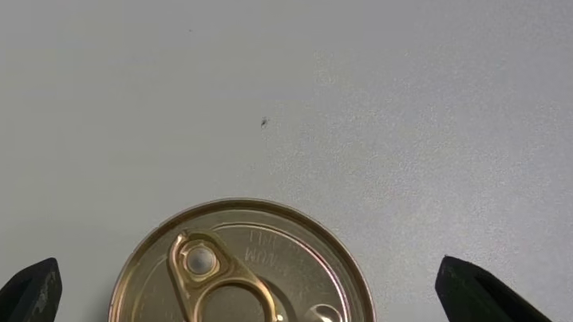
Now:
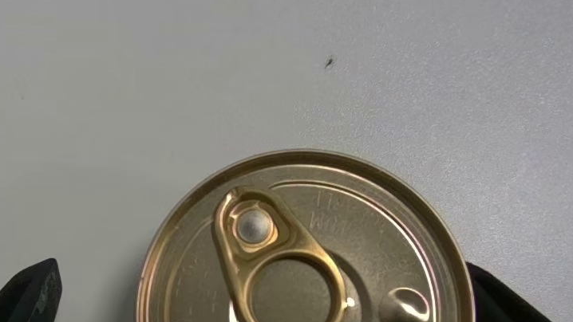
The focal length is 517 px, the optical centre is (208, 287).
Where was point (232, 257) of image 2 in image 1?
[184, 286]
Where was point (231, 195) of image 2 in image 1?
[181, 236]
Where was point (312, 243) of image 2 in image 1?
[247, 272]
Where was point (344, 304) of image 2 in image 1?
[275, 319]
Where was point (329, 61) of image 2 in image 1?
[264, 122]
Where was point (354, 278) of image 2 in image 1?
[282, 298]
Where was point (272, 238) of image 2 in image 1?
[215, 269]
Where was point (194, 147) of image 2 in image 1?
[154, 196]
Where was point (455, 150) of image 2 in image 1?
[369, 191]
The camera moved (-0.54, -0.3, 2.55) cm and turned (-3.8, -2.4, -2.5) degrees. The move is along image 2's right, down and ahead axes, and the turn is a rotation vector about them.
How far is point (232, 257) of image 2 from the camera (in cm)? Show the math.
In image 1: (184, 286)
Lens distortion: small
Corrected for the turn = (184, 286) rotated by (3.8, 2.4, 2.5) degrees = (206, 251)
Disparity in x = 206 - 232 = -26 px
Pixels from centre = 206 - 208 = -2 px
Depth = (focal length * move right - pixels from centre * move ahead) / disparity = (517 * (-0.54) - (-2) * 2.55) / (-26) = (-279.18 - (-5.1)) / (-26) = -274.08 / (-26) = 10.5 cm
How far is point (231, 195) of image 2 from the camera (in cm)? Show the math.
In image 1: (181, 236)
Lens distortion: small
Corrected for the turn = (181, 236) rotated by (3.8, 2.4, 2.5) degrees = (206, 201)
Disparity in x = 206 - 231 = -25 px
Pixels from centre = 206 - 208 = -2 px
Depth = (focal length * move right - pixels from centre * move ahead) / disparity = (517 * (-0.54) - (-2) * 2.55) / (-25) = (-279.18 - (-5.1)) / (-25) = -274.08 / (-25) = 11.0 cm
